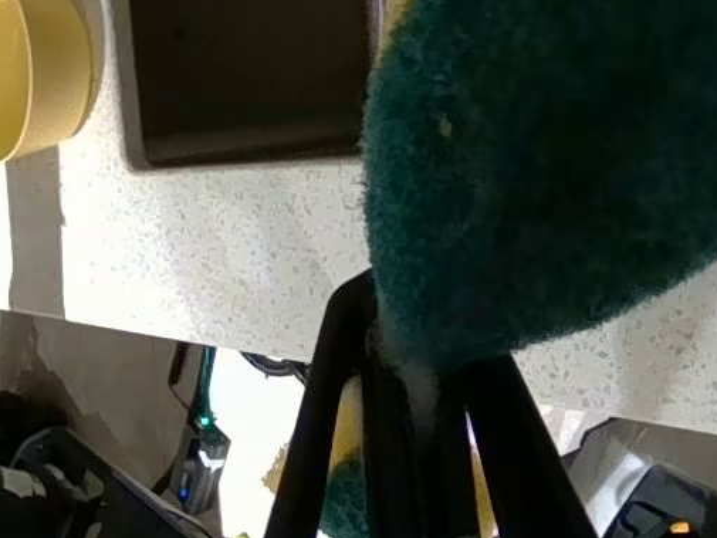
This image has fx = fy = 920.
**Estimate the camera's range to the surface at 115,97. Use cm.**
About 57.1 centimeters.

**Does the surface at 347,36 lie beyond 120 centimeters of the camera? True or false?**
False.

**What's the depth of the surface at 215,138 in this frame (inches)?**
About 24.4 inches.

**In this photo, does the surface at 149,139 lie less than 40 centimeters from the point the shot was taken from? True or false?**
False.

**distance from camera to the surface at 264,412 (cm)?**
About 185.3 centimeters.

